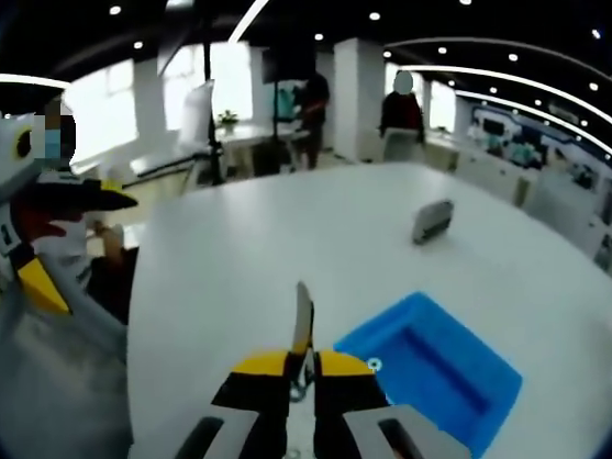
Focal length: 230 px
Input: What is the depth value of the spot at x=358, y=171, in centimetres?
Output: Approximately 84.7 cm.
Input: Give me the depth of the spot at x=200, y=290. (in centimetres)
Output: It's roughly 30.5 cm from the lens.
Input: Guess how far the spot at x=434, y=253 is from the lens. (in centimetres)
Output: Roughly 39.2 cm from the viewpoint.
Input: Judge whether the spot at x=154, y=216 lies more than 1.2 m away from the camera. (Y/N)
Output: N
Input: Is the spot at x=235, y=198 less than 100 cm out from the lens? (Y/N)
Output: Y
